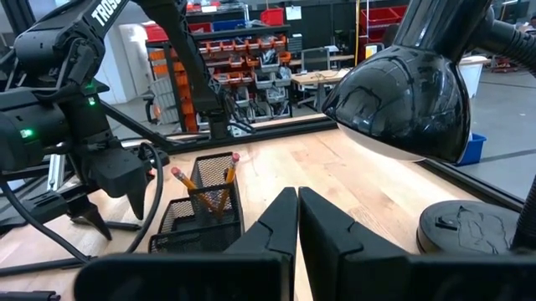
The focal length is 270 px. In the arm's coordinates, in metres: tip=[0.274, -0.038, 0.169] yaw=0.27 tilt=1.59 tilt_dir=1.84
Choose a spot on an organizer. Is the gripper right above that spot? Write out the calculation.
Organizer: at (196, 235)
Going straight down, the gripper lands: below the picture
Offset right in the picture: about -0.101 m
Offset up in the picture: about 0.142 m
Picture right, in the arm's axes = (cos(yaw), sin(yaw)) = (cos(0.27), sin(0.27)) = (0.964, 0.267)
Picture up, in the arm's axes = (-sin(yaw), cos(yaw)) = (-0.267, 0.964)
Move = offset right * picture right + offset up * picture up = -0.101 * (0.964, 0.267) + 0.142 * (-0.267, 0.964) = (-0.135, 0.110) m
New position = tip + move = (0.274, -0.038) + (-0.135, 0.110) = (0.139, 0.072) m
Distance to move = sqrt((-0.135)^2 + 0.110^2) = 0.174 m
Lined up (within 0.02 m)? 0.174 >= 0.02, so no
